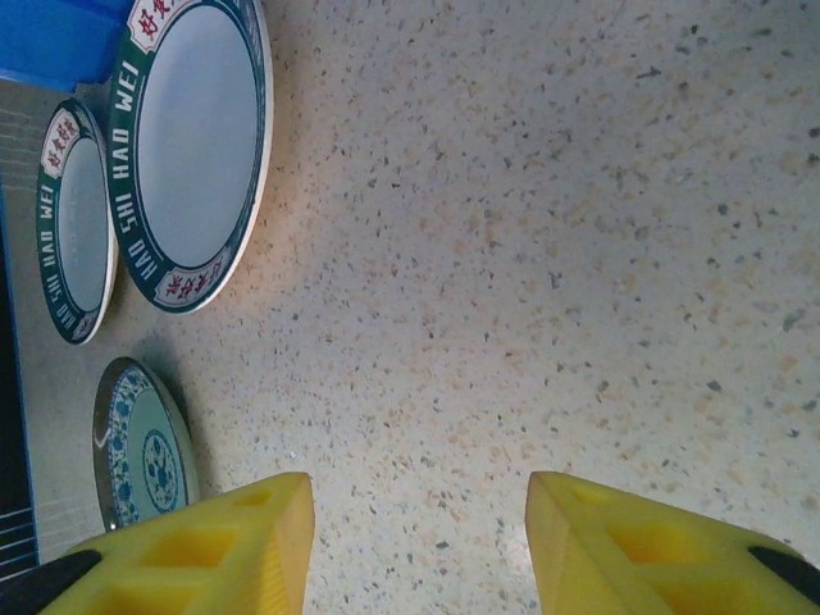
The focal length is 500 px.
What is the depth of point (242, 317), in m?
0.25
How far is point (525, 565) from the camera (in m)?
0.15
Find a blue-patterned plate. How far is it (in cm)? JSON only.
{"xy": [144, 455], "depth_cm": 33.3}
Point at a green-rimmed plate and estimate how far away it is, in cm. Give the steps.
Location: (74, 233)
Opposite edges: (63, 102), (84, 341)
Apparent size = sqrt((84 - 63)^2 + (341 - 102)^2) = 240 px
Real size: about 17.8 cm
Distance = focal length * real size / apparent size = 500 * 17.8 / 240 = 37.1 cm
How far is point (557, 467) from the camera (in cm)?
14.1
